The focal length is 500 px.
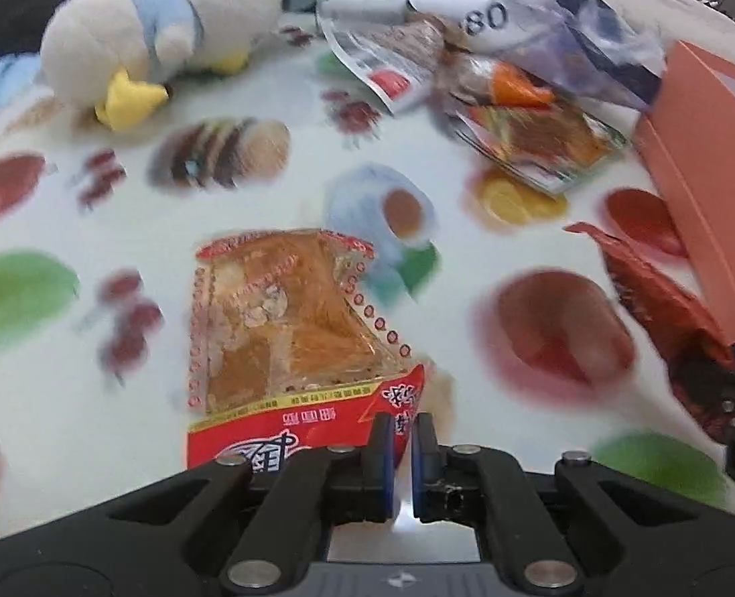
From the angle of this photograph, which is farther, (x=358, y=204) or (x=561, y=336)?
(x=358, y=204)

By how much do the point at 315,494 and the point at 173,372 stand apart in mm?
147

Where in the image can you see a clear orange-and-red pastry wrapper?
(285, 330)

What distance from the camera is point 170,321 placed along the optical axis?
0.747 ft

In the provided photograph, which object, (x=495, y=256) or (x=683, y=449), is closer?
(x=683, y=449)

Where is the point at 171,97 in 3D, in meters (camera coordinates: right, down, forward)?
(-0.167, -0.169, 0.377)

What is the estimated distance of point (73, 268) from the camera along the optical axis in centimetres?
24.3

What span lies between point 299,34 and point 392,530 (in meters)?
0.49

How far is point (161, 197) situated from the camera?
0.29m

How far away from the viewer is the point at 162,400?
19.9cm

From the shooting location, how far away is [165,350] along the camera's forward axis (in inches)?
8.54

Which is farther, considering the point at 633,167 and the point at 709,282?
the point at 633,167

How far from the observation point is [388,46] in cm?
40.4

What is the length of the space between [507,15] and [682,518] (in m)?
0.49

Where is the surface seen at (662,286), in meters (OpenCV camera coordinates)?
(0.125, -0.006, 0.187)

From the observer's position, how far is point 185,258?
0.26 m

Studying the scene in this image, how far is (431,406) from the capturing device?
0.704 ft

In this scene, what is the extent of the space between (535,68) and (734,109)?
7.73 inches
